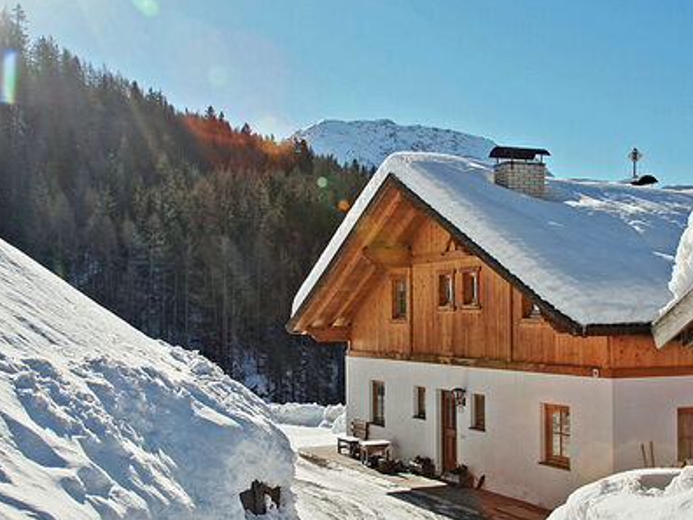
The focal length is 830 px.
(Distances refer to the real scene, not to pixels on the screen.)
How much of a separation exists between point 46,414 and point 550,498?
9.13 metres

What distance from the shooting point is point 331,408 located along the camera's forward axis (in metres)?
28.0

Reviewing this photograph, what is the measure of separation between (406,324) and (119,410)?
10.6 m

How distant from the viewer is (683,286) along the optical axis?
9160mm

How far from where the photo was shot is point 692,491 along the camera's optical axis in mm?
7570

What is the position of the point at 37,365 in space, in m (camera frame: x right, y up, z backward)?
(-3.11, -1.07, -8.67)

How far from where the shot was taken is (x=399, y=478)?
1738 cm

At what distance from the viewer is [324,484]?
16273 mm

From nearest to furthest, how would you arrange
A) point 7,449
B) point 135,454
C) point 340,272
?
point 7,449 → point 135,454 → point 340,272

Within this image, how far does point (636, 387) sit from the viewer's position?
12907 mm

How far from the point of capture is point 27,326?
381 inches

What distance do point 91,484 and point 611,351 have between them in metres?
8.43

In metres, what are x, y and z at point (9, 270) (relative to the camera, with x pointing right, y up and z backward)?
(-4.41, -0.14, -11.34)

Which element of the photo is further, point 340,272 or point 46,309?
point 340,272

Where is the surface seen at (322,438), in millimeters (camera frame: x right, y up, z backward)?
(-634, -5119, -23844)

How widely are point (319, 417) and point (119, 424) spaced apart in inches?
780

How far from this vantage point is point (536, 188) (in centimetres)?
1829

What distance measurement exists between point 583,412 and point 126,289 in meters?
56.0

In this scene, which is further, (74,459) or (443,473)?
(443,473)

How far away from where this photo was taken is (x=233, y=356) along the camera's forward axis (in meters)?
60.7

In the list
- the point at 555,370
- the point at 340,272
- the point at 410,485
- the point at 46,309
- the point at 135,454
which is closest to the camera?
the point at 135,454

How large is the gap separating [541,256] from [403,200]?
4.75m

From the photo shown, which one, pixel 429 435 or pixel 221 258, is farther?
pixel 221 258
